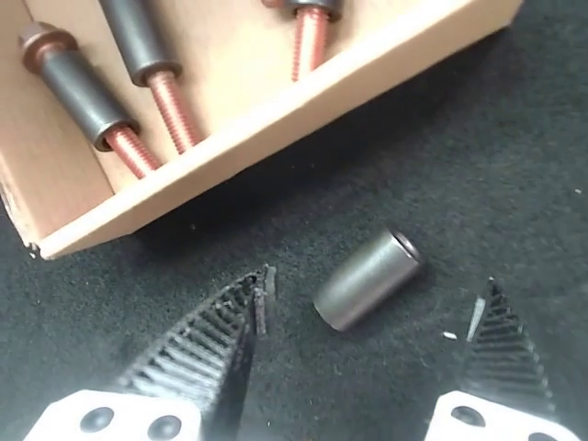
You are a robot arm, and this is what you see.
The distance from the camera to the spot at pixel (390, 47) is 95 mm.
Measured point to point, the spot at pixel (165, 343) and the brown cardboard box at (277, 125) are 61 mm apart.
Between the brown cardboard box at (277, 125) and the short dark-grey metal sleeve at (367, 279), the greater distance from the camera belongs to the short dark-grey metal sleeve.
